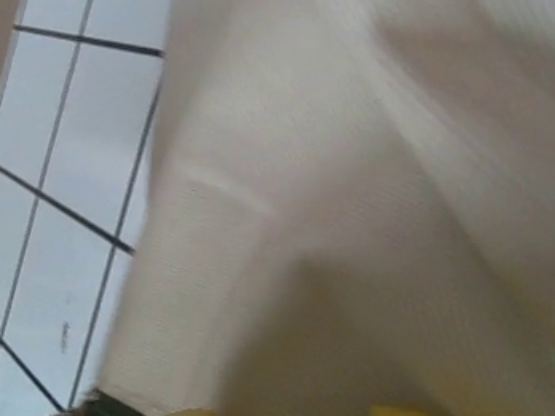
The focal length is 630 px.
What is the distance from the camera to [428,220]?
8.6cm

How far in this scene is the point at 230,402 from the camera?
0.102 meters

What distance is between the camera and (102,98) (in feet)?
1.180

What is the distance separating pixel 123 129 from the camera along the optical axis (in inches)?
13.39

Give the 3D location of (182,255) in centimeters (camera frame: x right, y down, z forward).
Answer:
(-1.7, 0.8, 11.1)

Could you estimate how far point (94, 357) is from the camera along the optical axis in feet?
1.077

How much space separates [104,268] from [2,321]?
0.406 feet

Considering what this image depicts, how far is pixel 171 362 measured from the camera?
10.9 centimetres

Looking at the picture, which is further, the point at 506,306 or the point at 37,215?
the point at 37,215

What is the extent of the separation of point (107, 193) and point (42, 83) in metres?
0.124

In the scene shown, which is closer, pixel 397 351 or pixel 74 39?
pixel 397 351

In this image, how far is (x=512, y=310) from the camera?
0.079 meters

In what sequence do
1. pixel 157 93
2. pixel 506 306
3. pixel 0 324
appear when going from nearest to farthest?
1. pixel 506 306
2. pixel 157 93
3. pixel 0 324

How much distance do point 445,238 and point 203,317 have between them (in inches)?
1.75

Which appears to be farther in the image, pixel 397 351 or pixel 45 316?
pixel 45 316

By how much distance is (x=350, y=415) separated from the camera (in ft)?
0.309

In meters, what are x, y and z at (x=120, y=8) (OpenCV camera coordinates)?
(-0.090, -0.114, 0.360)

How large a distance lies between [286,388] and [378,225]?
30 millimetres

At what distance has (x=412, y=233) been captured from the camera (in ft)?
0.285

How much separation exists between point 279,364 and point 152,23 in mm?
274

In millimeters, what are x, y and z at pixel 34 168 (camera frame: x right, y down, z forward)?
(-158, -26, 409)

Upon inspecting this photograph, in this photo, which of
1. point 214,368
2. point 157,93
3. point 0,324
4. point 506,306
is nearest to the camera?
point 506,306
